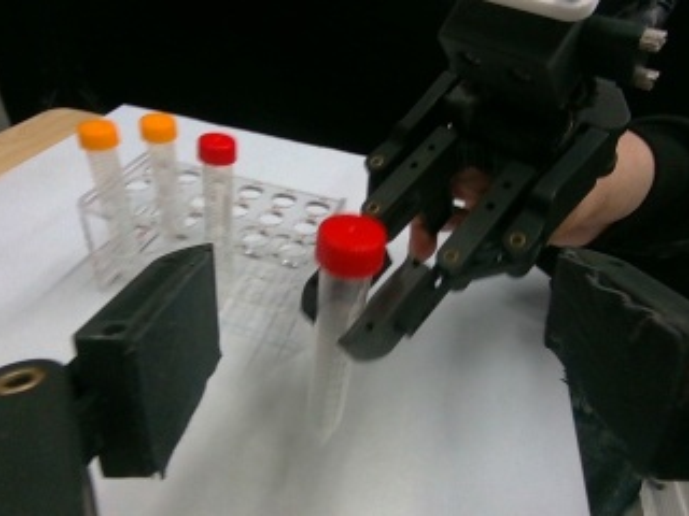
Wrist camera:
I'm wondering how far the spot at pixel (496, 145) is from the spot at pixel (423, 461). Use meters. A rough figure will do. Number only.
0.17

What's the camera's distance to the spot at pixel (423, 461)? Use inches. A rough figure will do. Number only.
10

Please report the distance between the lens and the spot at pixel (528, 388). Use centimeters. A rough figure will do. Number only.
31

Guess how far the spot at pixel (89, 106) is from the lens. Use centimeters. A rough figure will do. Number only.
139

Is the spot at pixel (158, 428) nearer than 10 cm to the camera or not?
Yes

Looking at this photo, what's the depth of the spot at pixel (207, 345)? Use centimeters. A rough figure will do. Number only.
10

